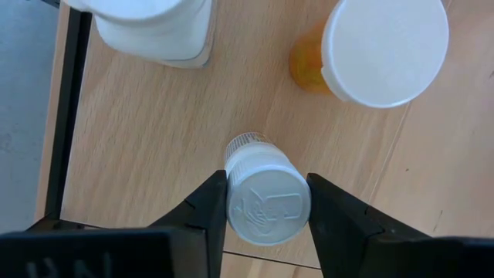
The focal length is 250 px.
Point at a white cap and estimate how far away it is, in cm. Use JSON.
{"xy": [378, 49], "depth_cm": 9.0}
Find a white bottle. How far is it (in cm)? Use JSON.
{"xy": [150, 27], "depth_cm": 7.4}
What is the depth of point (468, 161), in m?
0.231
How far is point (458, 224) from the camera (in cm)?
24.5
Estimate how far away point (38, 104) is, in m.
0.877
